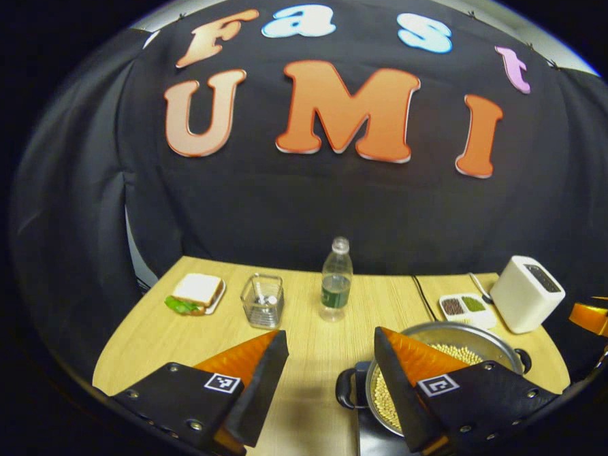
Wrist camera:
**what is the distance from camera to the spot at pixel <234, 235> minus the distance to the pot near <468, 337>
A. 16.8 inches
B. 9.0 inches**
A.

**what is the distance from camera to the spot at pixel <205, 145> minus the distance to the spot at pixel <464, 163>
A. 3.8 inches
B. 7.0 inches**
A.

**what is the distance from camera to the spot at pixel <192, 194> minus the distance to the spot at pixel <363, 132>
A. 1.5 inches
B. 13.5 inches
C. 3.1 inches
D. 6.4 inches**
D.

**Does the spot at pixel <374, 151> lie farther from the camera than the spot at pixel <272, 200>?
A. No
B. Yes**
A.

